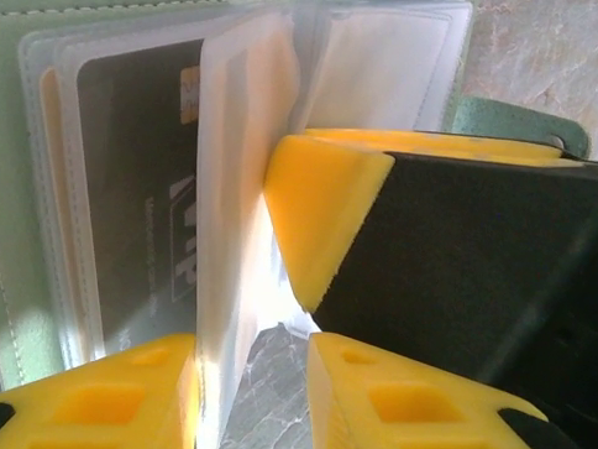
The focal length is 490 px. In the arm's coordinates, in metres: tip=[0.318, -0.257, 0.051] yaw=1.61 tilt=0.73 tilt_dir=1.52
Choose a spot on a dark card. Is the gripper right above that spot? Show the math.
Dark card: at (148, 212)
Where the gripper would land: (213, 318)
Offset right in the image ~ -0.001 m
Offset up in the image ~ 0.018 m
Image right, in the arm's axes = (cos(yaw), sin(yaw)) = (cos(1.61), sin(1.61)) = (-0.039, 0.999)
Image up, in the arm's axes = (-sin(yaw), cos(yaw)) = (-0.999, -0.039)
Move = offset right * image right + offset up * image up = -0.001 * (-0.039, 0.999) + 0.018 * (-0.999, -0.039) = (-0.018, -0.002) m
Target = tip + move = (0.318, -0.257) + (-0.018, -0.002) = (0.300, -0.259) m
Distance to move = sqrt((-0.018)**2 + (-0.002)**2) = 0.018 m
Lined up (within 0.02 m)? 0.018 < 0.02, so yes
